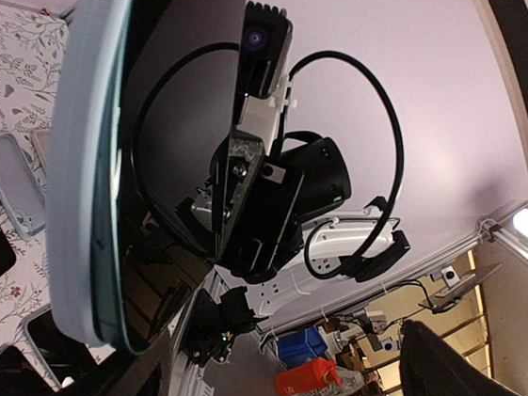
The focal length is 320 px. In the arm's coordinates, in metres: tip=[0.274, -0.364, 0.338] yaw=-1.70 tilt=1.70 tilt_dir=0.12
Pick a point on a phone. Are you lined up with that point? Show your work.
Phone: at (68, 358)
Where the gripper would land, going straight down: left of the picture
Gap right in the picture ≈ 0.050 m
Gap up in the picture ≈ 0.157 m
Picture right, in the arm's axes = (cos(yaw), sin(yaw)) = (cos(-1.70), sin(-1.70)) = (-0.129, -0.992)
Picture up, in the arm's axes = (-sin(yaw), cos(yaw)) = (0.992, -0.129)
Move = gap right × picture right + gap up × picture up = 0.050 × (-0.129, -0.992) + 0.157 × (0.992, -0.129) = (0.149, -0.070) m
New position = tip + move = (0.274, -0.364) + (0.149, -0.070) = (0.423, -0.434) m
Length of the move = √(0.149² + (-0.070)²) = 0.165 m
Lined up (within 0.02 m)? 0.165 ≥ 0.02, so no
